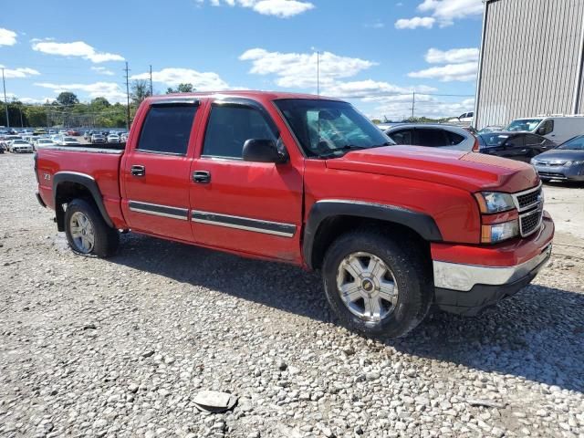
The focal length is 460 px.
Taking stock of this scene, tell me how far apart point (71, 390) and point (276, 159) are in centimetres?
209

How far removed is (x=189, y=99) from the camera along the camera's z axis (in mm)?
4492

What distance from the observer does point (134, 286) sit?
15.1 ft

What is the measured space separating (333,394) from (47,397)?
5.65 feet

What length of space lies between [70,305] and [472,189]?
11.5ft

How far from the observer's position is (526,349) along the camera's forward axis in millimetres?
3316

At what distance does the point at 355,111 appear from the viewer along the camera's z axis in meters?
4.67

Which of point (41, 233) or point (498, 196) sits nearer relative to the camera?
point (498, 196)

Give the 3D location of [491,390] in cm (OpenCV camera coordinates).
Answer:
(123, 106, 285)

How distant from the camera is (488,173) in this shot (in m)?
3.05

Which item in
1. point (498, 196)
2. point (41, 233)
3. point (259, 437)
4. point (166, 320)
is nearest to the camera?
point (259, 437)

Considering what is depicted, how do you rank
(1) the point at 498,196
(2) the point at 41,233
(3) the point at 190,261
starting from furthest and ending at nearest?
(2) the point at 41,233 → (3) the point at 190,261 → (1) the point at 498,196

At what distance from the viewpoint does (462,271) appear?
9.70 ft

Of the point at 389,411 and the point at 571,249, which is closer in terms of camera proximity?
the point at 389,411

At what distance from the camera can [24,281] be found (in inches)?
188

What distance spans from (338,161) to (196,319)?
1.75 m

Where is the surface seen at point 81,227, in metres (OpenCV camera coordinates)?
(-2.55, 0.11, 5.59)

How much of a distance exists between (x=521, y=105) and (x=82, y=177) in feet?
94.4

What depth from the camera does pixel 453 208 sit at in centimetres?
293

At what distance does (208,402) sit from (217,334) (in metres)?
0.91

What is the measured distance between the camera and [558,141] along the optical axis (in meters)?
16.6

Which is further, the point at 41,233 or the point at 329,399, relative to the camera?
the point at 41,233

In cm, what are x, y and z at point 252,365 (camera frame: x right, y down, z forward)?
(-27, 99, 312)
